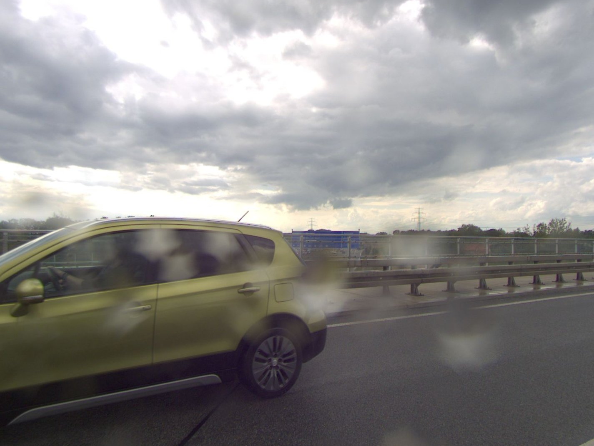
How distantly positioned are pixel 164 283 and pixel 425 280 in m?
9.74

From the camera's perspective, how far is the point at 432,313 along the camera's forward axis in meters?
7.73

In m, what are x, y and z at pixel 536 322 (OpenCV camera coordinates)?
(4.06, 1.63, 7.35)

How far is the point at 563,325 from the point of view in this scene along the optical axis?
7.05 metres

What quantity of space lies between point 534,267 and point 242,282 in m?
11.4

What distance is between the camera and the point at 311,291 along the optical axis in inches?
151

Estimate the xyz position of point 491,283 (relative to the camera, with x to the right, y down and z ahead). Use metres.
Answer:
(5.24, 1.58, 11.59)

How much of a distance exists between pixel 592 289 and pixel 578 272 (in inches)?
171

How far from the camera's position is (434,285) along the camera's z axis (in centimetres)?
1074

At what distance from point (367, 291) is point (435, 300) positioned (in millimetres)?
5139

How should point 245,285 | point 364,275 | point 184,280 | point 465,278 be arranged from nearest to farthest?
1. point 184,280
2. point 245,285
3. point 364,275
4. point 465,278

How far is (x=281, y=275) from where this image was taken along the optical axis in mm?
3740

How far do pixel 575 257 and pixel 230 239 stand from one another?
13.7 meters

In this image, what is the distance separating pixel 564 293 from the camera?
35.9ft

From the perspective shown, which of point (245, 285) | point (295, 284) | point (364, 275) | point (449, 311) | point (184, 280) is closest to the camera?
point (184, 280)

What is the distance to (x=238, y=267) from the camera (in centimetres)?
385

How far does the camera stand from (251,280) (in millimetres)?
3566

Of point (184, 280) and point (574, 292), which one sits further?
point (574, 292)

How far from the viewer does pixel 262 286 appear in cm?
357

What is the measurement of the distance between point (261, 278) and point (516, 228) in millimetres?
85151

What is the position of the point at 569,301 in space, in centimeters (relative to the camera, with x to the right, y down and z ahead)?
(620, 172, 994)

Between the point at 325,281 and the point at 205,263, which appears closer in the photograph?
the point at 205,263

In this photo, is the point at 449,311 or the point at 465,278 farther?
the point at 465,278
